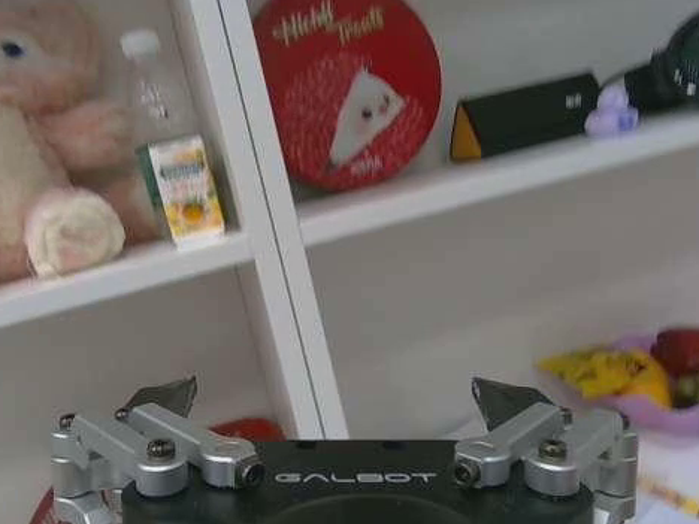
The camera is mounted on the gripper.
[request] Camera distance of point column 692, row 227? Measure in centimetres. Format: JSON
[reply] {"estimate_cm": 83.4}
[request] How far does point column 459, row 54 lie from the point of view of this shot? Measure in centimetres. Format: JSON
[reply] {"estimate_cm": 70.3}
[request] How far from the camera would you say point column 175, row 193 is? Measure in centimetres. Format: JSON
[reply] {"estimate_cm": 44.2}
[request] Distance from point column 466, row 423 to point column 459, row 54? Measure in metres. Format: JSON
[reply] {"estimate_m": 0.459}
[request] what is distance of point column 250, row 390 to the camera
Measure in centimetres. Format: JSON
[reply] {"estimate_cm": 68.4}
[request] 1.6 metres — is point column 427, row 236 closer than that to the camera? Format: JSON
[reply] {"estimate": true}
